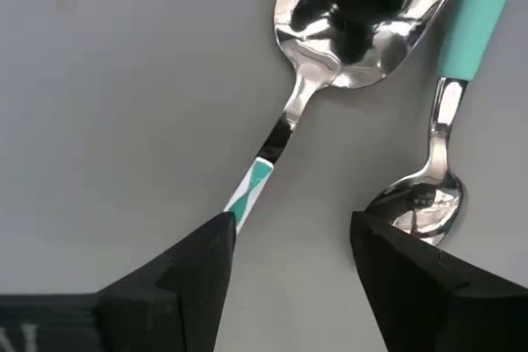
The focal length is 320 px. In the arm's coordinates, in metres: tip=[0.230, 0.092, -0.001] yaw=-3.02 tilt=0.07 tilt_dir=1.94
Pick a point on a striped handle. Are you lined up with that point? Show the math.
Striped handle: pixel (242, 204)
Going straight down, the gripper lands at: (297, 214)
Error right in the picture ≈ -0.019 m
Error up in the picture ≈ 0.006 m
Picture right, in the arm's axes = (cos(yaw), sin(yaw)) = (cos(-3.02), sin(-3.02)) = (-0.993, -0.121)
Picture up, in the arm's axes = (-sin(yaw), cos(yaw)) = (0.121, -0.993)
Move = error right × picture right + error up × picture up = -0.019 × (-0.993, -0.121) + 0.006 × (0.121, -0.993) = (0.020, -0.004) m
Target = tip + move = (0.230, 0.092) + (0.020, -0.004) = (0.250, 0.088) m
Length of the move = √(0.020² + (-0.004)²) = 0.02040 m
Lined up (within 0.02 m)? 0.02040 ≥ 0.02, so no
